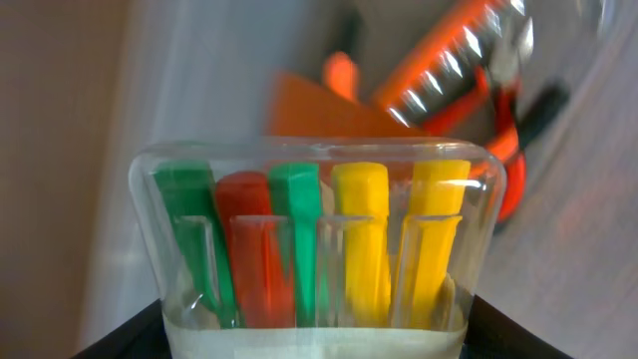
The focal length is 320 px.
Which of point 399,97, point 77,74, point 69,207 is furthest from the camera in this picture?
point 69,207

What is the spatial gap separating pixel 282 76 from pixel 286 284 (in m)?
0.152

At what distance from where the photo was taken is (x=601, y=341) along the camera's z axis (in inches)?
7.62

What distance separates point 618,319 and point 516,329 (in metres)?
0.193

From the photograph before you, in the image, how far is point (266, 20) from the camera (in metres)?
0.205

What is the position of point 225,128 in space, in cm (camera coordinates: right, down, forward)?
(-6.6, -3.6, 22.6)

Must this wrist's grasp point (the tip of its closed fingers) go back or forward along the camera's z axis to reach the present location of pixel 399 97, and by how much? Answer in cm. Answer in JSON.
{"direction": "forward", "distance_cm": 8.1}

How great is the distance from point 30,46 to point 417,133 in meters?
0.302

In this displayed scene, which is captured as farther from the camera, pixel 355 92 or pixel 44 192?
pixel 44 192

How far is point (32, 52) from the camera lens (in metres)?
0.254

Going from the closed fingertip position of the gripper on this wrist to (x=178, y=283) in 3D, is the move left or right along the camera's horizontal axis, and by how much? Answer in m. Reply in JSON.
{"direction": "left", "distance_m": 0.028}

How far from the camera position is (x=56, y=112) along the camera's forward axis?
0.851ft

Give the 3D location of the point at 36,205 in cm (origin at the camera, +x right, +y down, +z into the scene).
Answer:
(-25.2, 2.3, 28.4)

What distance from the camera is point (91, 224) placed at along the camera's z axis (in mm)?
273

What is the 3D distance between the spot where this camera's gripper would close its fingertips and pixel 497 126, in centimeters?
14.3

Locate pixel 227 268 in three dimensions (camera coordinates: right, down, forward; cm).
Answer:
(-1.8, 1.7, 6.3)

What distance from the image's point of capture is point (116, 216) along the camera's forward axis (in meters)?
0.265

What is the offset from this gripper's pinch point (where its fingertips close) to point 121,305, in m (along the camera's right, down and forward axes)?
(-0.175, 0.077, 0.187)

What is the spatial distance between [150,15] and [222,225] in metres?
0.227

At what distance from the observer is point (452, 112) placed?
0.180 meters

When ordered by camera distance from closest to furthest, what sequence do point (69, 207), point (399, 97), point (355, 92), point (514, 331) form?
1. point (514, 331)
2. point (399, 97)
3. point (355, 92)
4. point (69, 207)

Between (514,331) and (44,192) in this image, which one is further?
(44,192)

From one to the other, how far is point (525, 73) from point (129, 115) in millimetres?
266

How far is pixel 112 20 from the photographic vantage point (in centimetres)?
23.2

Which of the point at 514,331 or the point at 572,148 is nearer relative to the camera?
the point at 514,331

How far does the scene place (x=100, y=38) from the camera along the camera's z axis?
237mm
